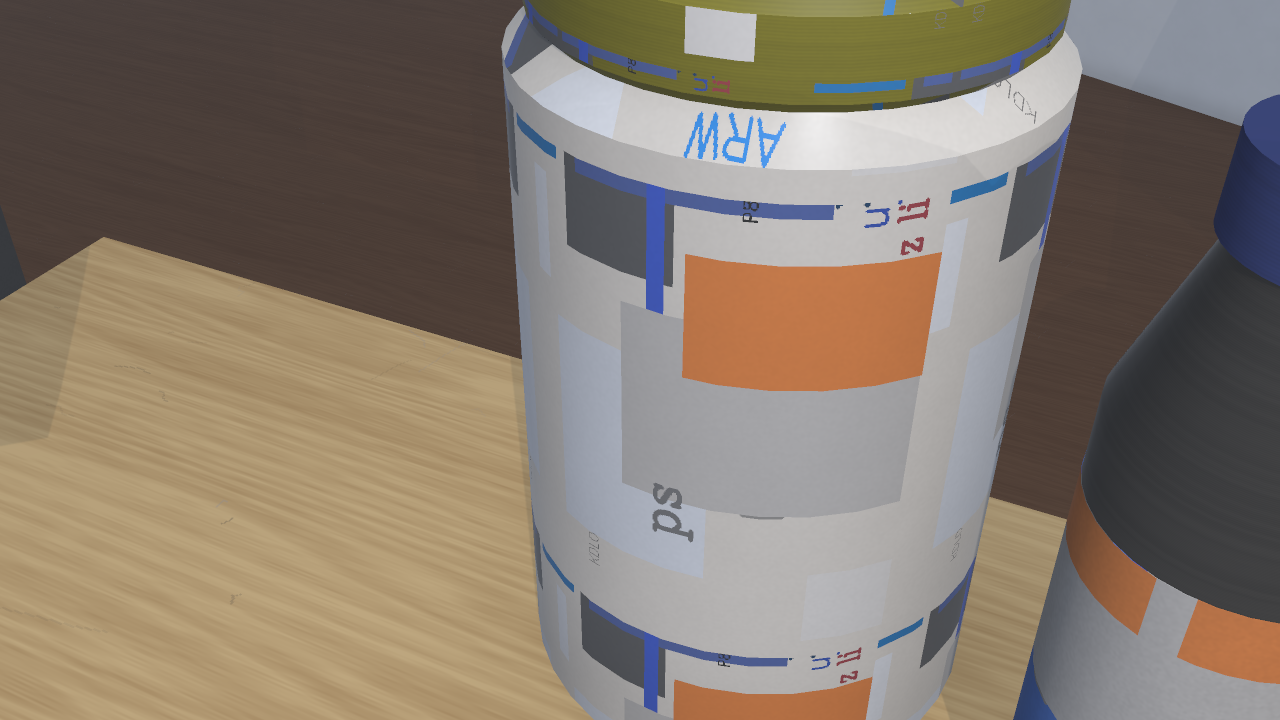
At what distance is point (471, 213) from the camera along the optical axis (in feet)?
6.922

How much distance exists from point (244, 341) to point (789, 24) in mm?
236

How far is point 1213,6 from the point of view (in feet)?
7.644

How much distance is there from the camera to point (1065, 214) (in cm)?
211.0

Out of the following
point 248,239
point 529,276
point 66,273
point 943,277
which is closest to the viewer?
point 943,277

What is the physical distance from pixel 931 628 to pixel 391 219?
6.398 feet

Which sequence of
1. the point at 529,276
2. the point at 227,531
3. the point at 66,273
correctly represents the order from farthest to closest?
the point at 66,273, the point at 227,531, the point at 529,276

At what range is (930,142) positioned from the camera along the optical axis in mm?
157

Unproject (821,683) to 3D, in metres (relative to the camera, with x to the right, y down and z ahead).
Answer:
(0.030, 0.054, 0.212)

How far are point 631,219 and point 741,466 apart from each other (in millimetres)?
41

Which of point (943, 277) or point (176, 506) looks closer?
point (943, 277)

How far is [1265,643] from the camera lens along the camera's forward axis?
15.9cm

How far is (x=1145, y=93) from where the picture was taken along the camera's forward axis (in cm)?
249.6

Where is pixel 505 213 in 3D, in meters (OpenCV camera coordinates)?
(-0.223, -0.243, 2.110)

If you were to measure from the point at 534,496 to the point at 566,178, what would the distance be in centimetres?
7.4

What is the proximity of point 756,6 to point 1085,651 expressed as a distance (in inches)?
3.98

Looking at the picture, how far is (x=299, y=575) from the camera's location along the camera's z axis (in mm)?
274

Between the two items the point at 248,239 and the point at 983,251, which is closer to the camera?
the point at 983,251

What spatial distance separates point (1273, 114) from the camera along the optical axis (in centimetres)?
14.9

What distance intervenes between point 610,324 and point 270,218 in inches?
79.63

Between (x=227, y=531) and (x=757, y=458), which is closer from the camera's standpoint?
(x=757, y=458)

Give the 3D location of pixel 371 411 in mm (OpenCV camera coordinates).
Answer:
(-68, 13, 320)

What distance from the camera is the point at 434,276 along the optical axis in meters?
1.951
